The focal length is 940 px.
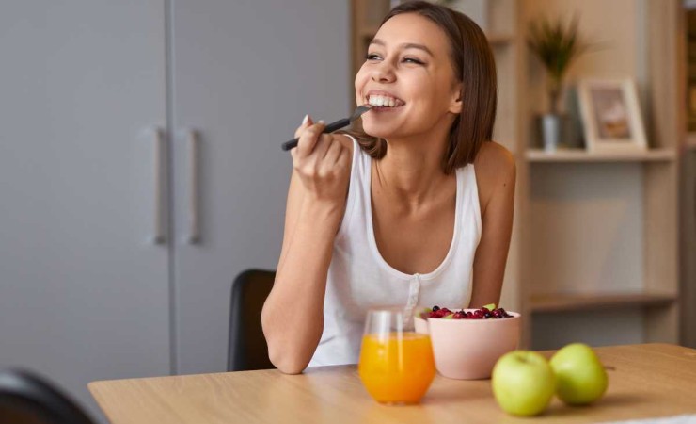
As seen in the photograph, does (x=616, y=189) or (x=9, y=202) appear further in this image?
(x=616, y=189)

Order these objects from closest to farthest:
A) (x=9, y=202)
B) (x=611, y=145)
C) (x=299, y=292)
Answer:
(x=299, y=292) < (x=9, y=202) < (x=611, y=145)

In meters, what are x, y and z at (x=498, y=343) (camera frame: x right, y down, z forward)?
(0.22, 0.19, 1.35)

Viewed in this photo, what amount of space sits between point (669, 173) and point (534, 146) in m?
0.51

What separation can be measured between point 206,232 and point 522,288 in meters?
1.13

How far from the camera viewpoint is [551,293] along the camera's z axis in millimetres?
3490

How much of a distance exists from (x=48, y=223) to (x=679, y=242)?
233 cm

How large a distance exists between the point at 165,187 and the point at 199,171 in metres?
0.11

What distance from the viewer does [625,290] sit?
3.62m

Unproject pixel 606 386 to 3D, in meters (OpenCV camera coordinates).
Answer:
(0.33, 0.22, 1.20)

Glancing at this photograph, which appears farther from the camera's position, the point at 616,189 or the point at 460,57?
the point at 616,189

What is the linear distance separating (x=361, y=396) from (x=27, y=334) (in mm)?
1503

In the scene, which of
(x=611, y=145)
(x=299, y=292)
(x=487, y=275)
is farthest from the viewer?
(x=611, y=145)

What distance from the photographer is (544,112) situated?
341 centimetres

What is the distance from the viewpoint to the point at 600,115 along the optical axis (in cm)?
340

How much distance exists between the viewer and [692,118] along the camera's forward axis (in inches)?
142

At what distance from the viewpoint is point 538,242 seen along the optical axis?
3.47 meters

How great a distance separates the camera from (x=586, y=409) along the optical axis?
1187mm

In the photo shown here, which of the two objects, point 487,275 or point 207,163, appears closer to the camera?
point 487,275

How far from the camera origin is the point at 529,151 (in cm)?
322

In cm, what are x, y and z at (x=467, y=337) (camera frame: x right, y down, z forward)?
(17, 18, 134)

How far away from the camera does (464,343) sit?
134 centimetres

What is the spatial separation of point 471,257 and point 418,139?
25 centimetres
